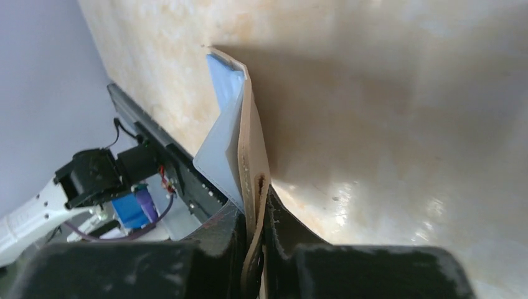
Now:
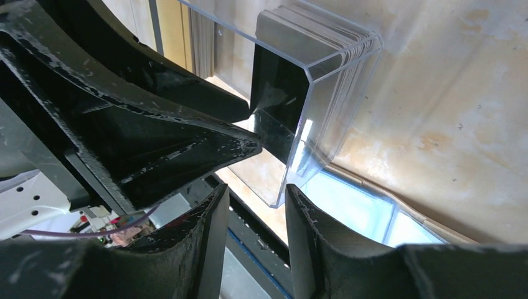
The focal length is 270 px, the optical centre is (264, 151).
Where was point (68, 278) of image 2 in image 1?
on the gripper
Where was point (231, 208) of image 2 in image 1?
[211, 193]
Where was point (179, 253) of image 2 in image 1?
on the gripper
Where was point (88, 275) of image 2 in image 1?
on the gripper
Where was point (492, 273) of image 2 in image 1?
on the gripper
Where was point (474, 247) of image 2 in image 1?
on the gripper
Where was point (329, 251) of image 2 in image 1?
on the gripper
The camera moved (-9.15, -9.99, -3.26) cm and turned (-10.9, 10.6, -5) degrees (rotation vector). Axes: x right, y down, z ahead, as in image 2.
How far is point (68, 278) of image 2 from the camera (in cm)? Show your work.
Match in image 1: it moves with the camera, so can't triangulate
Depth ≈ 3.0 cm
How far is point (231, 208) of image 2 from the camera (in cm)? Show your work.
Match in image 1: (211, 193)
Lens distortion: small
With the camera's turn undone = (211, 193) rotated by (10.9, -10.6, 5) degrees = (156, 135)
Shift in x = 156 − 231 = -75 px
Pixels from centre = 156 − 264 = -108 px
Depth = (focal length × move right − pixels from centre × move ahead) / shift = (270 × (-9.15) − (-108) × (-3.26)) / (-75) = (-2470.5 − 352.08) / (-75) = -2822.58 / (-75) = 37.6 cm
